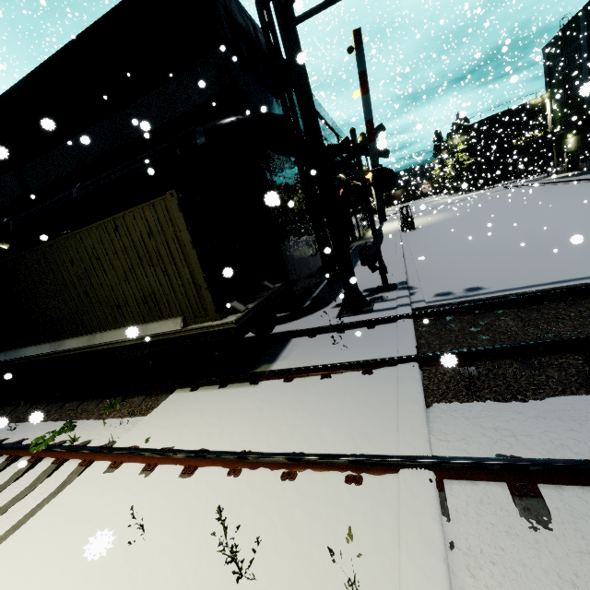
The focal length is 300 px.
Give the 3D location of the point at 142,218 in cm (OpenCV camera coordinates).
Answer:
(-307, -155, 595)

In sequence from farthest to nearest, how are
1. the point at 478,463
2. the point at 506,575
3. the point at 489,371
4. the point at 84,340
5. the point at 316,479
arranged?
the point at 84,340 → the point at 489,371 → the point at 316,479 → the point at 478,463 → the point at 506,575

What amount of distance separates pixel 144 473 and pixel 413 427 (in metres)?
3.94

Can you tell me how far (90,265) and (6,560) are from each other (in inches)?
204

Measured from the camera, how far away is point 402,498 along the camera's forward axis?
2.92m

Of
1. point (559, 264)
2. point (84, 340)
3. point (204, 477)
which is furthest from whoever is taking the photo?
point (559, 264)

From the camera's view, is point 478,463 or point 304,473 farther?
point 304,473

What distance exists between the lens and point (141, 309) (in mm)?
6734

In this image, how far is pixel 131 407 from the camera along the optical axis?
698 cm

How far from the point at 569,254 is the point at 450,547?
10358 millimetres

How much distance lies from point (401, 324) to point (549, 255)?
667 cm

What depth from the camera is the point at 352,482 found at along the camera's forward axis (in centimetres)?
329

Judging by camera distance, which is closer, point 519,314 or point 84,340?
point 519,314

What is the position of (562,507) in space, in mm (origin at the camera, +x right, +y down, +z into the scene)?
(2319, 1840, 2555)

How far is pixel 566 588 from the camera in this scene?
209 centimetres

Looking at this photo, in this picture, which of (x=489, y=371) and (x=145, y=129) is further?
(x=145, y=129)

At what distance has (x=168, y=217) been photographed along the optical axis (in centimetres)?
575

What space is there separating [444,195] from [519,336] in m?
81.4

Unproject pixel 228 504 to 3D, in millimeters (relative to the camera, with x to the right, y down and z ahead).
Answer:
(-785, 2462, 3463)

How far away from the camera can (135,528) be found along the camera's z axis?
11.4 ft

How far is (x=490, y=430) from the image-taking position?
138 inches

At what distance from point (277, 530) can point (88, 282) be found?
265 inches

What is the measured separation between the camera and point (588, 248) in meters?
9.26
